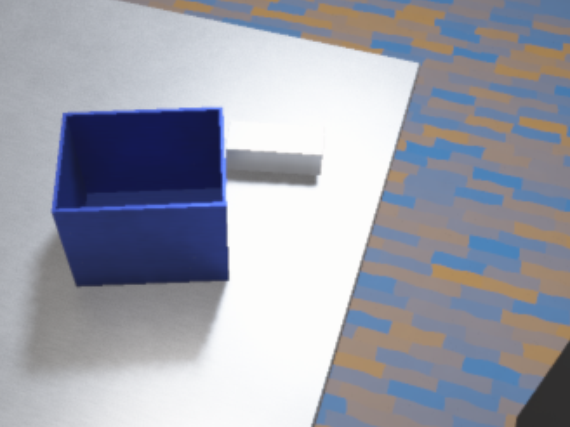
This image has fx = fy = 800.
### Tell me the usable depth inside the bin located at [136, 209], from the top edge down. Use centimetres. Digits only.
11.0

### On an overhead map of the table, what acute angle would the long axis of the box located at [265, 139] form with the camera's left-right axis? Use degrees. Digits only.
4

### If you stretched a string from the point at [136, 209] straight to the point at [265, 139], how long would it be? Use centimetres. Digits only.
19.9

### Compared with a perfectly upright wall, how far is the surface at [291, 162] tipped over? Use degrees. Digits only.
1

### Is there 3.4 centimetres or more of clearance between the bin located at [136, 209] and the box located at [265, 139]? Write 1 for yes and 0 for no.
0

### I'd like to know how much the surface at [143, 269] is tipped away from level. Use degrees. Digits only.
90

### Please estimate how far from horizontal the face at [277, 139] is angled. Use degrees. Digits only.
0

